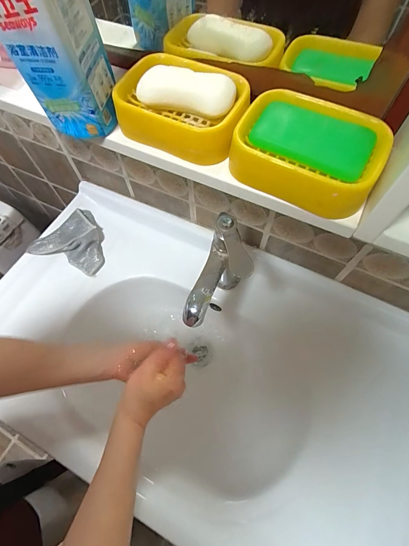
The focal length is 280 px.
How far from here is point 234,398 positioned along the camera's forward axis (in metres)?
0.587

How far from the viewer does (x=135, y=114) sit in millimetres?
256

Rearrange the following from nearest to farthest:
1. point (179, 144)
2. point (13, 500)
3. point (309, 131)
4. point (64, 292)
point (309, 131) → point (179, 144) → point (13, 500) → point (64, 292)

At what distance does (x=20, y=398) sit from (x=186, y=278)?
0.354m

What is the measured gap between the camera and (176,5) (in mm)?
316

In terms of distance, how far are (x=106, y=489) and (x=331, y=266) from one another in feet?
1.491

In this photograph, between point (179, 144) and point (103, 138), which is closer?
point (179, 144)

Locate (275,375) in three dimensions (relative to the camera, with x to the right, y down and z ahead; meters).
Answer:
(0.150, 0.216, 0.590)

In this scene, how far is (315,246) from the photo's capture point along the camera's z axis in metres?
0.470

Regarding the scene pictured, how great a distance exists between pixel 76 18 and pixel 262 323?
54.8 cm

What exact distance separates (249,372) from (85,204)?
53.8cm

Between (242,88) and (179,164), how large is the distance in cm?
8.9

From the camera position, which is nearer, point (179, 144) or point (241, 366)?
point (179, 144)

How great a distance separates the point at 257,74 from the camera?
0.263 m

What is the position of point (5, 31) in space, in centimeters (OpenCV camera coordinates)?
(-14.9, -18.0, 21.0)

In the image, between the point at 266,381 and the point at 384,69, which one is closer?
the point at 384,69

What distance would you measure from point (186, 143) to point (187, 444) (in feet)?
1.838

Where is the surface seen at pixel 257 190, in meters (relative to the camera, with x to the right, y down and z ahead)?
(0.048, -0.074, 0.253)

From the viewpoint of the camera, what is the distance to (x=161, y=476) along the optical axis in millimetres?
445

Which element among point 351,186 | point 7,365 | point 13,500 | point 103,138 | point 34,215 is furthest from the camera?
point 34,215

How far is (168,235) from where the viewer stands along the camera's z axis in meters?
0.593

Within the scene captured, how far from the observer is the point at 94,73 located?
0.249 m

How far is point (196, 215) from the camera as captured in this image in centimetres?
56.6
